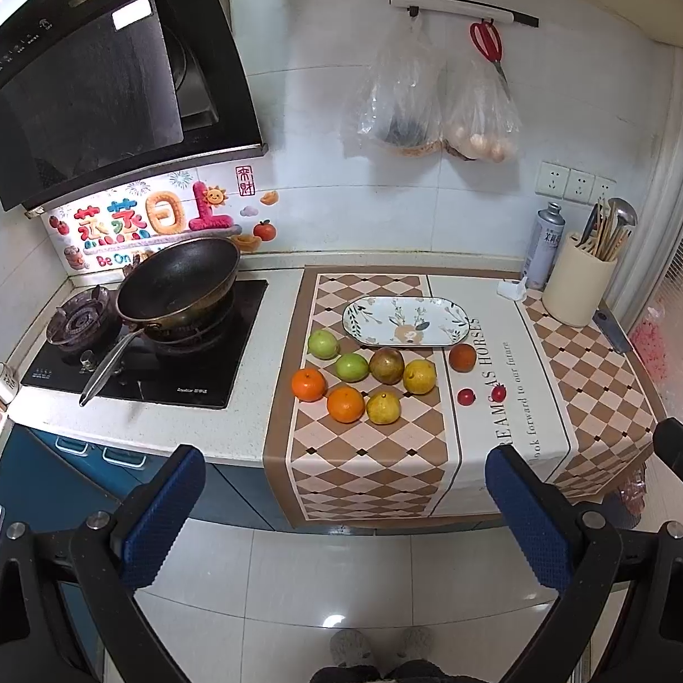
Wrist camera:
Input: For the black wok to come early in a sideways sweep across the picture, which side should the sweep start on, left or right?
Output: left
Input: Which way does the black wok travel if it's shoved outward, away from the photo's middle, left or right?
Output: left
